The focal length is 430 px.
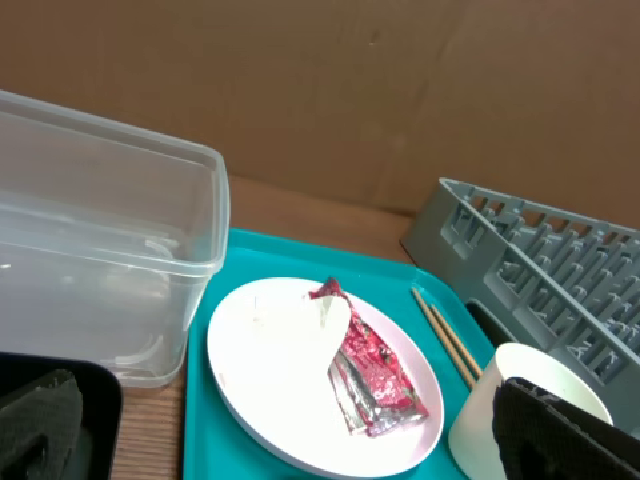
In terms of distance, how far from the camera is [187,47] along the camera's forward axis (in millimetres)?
511

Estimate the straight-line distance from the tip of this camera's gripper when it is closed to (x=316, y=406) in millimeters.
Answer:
229

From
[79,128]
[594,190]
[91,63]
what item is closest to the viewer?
[79,128]

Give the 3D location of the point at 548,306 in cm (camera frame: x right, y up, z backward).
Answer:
(21.3, -6.2, -41.9)

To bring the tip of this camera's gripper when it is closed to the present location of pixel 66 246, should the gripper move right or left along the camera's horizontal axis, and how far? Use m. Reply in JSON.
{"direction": "left", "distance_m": 0.117}

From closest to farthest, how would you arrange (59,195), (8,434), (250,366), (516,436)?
(8,434) → (516,436) → (250,366) → (59,195)

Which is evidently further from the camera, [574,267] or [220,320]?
[574,267]

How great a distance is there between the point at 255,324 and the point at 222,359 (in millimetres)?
53

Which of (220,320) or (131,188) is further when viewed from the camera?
(131,188)

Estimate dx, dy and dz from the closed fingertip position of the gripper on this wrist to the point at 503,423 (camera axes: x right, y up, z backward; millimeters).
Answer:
(47, -6, -1)

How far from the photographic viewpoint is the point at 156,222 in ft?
1.293

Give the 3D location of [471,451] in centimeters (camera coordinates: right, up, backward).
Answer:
(10.4, -14.6, -30.5)

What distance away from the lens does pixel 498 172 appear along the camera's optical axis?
0.717 meters

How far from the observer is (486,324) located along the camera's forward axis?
46.8 centimetres

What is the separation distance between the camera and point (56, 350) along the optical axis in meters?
0.242

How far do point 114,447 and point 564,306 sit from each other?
381mm

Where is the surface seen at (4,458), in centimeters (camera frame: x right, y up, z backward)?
(-5.2, -3.6, -6.8)

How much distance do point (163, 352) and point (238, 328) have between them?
7.3cm

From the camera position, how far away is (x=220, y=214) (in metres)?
0.286

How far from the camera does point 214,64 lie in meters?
0.528

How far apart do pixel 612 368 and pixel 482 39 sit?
436mm

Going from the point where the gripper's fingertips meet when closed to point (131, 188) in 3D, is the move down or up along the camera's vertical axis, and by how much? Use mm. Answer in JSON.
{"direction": "up", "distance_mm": 79}

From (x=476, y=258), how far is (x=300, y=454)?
318 mm

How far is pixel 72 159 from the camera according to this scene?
0.347m

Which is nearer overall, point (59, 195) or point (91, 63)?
point (59, 195)

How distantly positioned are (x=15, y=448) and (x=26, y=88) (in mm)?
567

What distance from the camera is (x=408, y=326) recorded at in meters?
0.446
